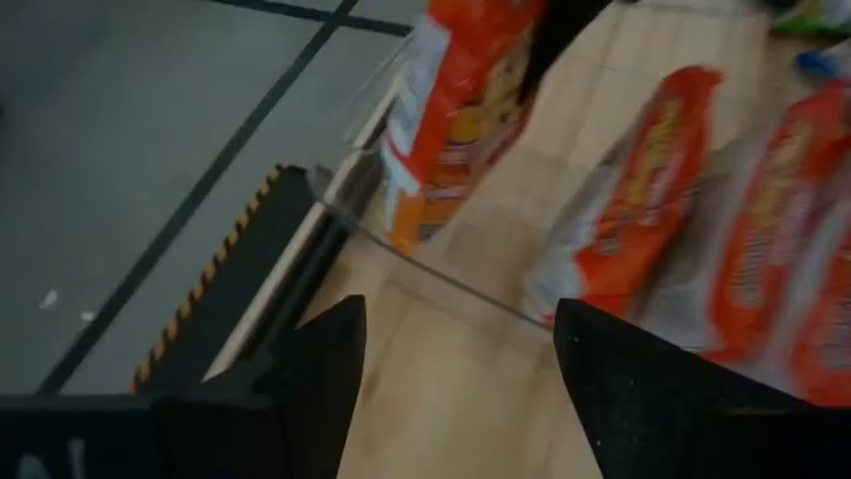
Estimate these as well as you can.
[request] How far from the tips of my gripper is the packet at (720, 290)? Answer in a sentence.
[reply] The straight-line distance between the gripper tips and the packet at (720, 290) is 0.112 metres.
